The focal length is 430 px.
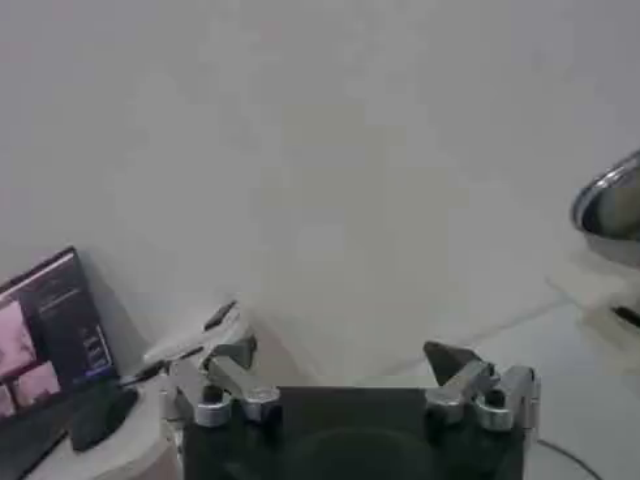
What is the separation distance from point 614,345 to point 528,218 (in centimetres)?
32.4

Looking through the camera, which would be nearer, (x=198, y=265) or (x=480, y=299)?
(x=480, y=299)

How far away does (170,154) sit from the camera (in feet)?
2.368

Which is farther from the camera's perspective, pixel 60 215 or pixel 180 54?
pixel 60 215

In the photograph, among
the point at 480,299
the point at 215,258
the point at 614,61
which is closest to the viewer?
the point at 614,61

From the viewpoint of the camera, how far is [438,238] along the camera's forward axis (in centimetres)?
65.6

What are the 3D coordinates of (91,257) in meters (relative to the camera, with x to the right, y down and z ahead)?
(-0.421, 0.033, 0.794)

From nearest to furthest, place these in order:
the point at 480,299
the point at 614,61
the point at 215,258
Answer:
the point at 614,61 < the point at 480,299 < the point at 215,258

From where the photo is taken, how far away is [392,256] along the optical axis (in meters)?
0.677

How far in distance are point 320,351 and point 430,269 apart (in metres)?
0.236

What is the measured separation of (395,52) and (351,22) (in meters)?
0.077

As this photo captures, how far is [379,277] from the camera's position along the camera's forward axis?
68.8cm

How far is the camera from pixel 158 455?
434mm

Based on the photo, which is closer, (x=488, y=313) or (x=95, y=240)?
(x=488, y=313)

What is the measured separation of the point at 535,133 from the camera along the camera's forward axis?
59.6cm

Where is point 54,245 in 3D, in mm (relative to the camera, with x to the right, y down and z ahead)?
(-498, 11, 807)

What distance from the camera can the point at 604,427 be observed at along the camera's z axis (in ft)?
1.393

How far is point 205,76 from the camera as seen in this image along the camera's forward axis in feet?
2.235

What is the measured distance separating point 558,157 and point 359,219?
296 millimetres

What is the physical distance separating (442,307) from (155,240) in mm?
501

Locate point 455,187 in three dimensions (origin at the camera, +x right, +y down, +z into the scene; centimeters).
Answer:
(20.1, -7.8, 63.5)

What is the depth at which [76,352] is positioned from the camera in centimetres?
78.7

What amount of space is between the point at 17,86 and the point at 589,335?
3.047ft
